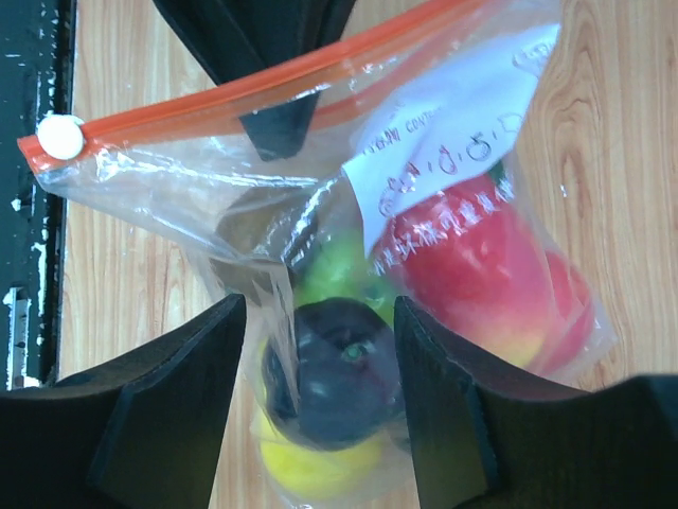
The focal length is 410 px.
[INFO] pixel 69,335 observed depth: 273 millimetres.
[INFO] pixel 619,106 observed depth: 309 millimetres.
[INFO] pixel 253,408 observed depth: 275 millimetres.
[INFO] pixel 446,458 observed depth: 81 millimetres.
